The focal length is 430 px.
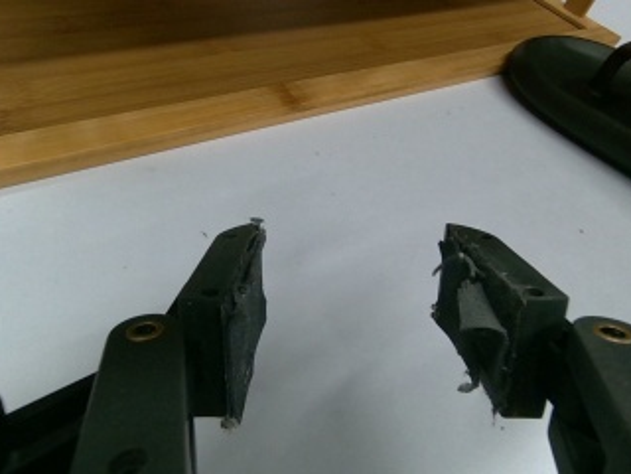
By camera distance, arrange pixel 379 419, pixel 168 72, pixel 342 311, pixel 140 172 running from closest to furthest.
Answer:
pixel 379 419, pixel 342 311, pixel 140 172, pixel 168 72

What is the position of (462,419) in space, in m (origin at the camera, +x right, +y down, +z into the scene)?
(0.050, 0.063, 0.146)

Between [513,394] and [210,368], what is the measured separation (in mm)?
54

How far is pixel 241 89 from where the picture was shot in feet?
0.762

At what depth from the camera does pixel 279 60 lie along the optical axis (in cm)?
25.7

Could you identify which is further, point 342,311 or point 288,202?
point 288,202

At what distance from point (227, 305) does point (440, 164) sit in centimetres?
18.0

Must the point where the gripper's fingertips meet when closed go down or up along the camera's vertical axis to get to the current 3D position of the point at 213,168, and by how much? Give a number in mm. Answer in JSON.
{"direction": "up", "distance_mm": 39}

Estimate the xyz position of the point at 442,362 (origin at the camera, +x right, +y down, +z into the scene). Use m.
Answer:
(0.047, 0.046, 0.158)

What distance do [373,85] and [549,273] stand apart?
138 millimetres

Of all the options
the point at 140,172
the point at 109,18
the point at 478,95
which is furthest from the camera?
the point at 478,95

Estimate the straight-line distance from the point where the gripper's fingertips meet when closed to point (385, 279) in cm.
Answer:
6.7

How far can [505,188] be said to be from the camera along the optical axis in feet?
0.736

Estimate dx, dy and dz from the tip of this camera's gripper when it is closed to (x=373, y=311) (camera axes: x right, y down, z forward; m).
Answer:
(0.013, 0.021, 0.053)

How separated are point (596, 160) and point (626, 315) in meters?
0.110

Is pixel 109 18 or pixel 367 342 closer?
pixel 367 342

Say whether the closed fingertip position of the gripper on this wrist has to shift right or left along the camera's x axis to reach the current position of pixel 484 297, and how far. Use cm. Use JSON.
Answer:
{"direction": "right", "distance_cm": 2.3}

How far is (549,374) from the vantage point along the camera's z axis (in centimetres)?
7.3

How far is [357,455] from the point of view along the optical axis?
134 mm

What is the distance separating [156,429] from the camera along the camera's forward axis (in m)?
0.051

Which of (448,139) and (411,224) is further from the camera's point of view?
(448,139)

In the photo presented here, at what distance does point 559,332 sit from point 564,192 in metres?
0.187

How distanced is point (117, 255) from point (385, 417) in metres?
0.114

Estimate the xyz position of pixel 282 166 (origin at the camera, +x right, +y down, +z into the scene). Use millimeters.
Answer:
(-16, -34, 207)

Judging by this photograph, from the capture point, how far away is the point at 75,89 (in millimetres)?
209

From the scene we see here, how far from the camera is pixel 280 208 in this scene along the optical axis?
19.1 cm

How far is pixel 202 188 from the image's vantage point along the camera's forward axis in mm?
191
